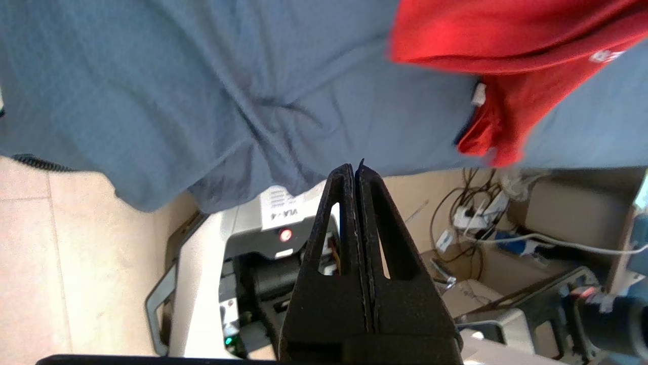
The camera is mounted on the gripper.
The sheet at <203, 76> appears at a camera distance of 0.271 m.
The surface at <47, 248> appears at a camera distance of 0.711 m.
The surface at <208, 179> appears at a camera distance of 0.368 m.
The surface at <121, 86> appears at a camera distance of 0.252 m.
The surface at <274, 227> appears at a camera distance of 0.729 m.
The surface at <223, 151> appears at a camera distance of 0.291 m.
